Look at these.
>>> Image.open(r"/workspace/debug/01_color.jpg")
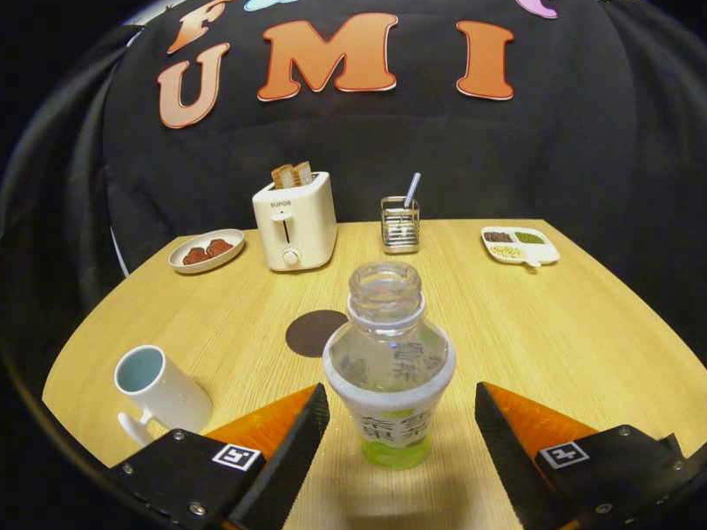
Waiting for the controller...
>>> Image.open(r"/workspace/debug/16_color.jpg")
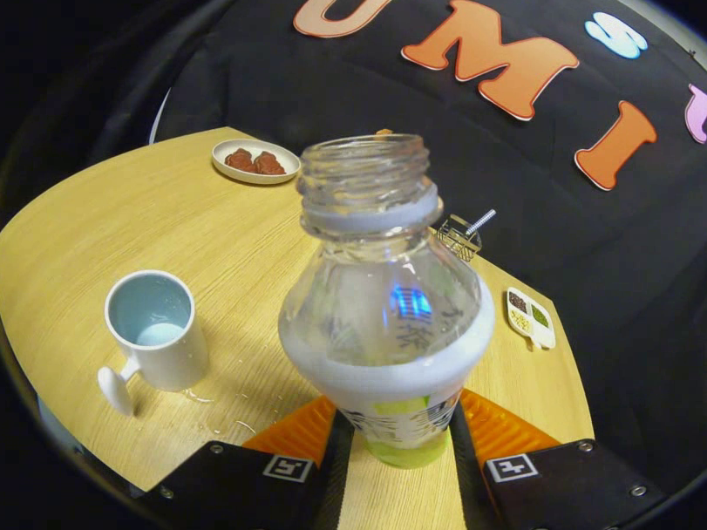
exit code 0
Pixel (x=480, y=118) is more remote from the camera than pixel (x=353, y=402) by 440 mm.
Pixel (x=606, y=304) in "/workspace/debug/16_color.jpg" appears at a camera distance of 599 mm.
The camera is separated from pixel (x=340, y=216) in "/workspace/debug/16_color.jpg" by 64 mm.
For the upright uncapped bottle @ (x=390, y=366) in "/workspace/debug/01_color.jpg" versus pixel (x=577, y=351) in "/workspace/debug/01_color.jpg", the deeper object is pixel (x=577, y=351) in "/workspace/debug/01_color.jpg".
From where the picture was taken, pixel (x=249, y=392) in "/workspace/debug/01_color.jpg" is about 286 mm away.
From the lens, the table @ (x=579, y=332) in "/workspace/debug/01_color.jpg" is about 279 mm away.
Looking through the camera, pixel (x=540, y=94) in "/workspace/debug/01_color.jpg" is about 464 mm away.
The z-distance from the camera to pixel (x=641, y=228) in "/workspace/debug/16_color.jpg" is 454 mm.
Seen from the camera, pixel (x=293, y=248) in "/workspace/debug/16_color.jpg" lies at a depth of 443 mm.
